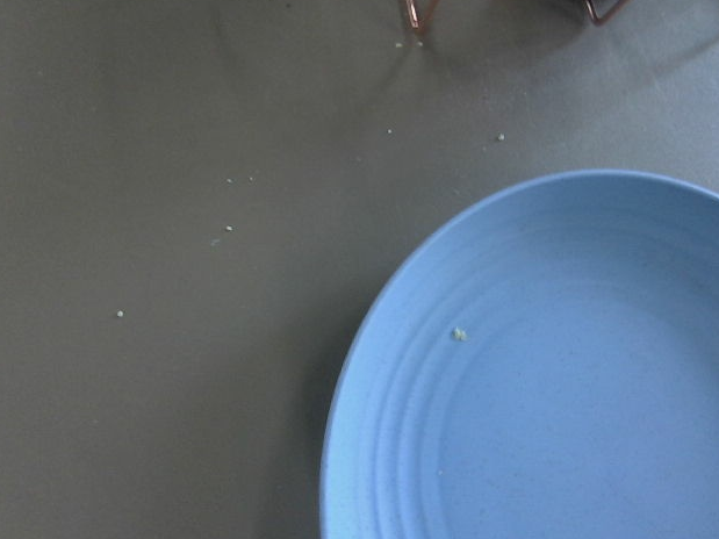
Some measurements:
lens-to-point (200,216) distance ... 0.206 m
direct distance point (200,216)–point (290,12) ... 0.098 m
point (171,184) range from camera ... 0.207 m
point (107,418) depth value ... 0.186 m
point (658,141) distance from lens ... 0.248 m
point (290,12) depth (from camera) ... 0.231 m
